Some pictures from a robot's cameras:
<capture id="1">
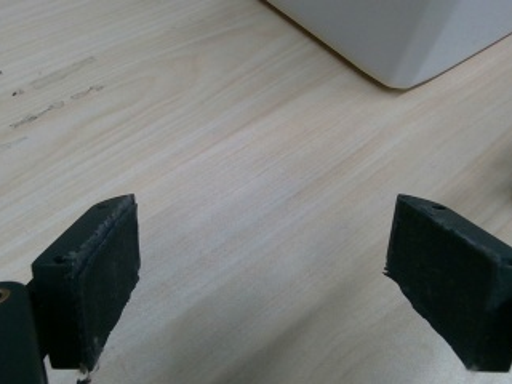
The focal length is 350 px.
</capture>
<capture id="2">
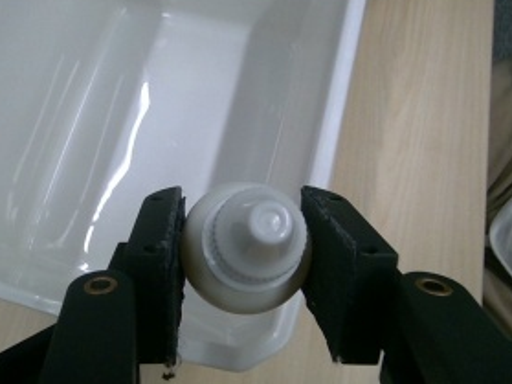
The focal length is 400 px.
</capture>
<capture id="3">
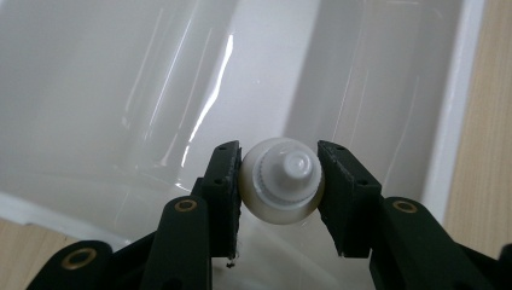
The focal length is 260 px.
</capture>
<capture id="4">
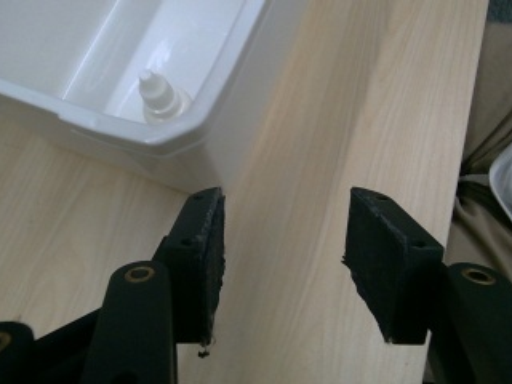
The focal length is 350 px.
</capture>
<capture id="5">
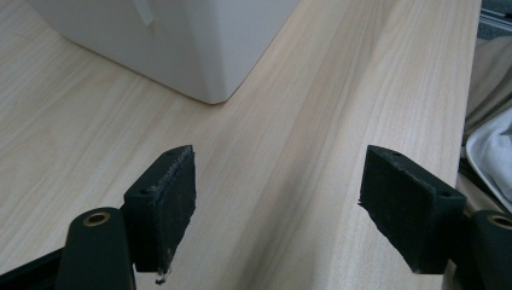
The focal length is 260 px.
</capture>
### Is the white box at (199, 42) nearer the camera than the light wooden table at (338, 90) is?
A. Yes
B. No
A

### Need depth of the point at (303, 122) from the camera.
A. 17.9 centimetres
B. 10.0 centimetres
A

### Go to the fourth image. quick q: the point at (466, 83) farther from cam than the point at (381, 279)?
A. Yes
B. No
A

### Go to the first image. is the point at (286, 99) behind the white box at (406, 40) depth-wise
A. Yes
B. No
A

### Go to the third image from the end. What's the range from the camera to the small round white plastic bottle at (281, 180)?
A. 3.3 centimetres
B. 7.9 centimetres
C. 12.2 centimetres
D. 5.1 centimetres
B

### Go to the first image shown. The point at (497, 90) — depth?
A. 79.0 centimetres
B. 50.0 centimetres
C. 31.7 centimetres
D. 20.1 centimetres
D

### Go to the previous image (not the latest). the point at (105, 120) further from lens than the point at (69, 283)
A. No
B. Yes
A

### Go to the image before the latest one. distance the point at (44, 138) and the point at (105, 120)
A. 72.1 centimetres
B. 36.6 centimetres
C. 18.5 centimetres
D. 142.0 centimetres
C

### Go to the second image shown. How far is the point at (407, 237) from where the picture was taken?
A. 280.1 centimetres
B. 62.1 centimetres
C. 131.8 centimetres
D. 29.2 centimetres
D

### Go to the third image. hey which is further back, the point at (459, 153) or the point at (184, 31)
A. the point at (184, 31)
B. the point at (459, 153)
A

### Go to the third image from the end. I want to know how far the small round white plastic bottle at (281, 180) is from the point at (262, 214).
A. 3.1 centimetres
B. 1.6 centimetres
B

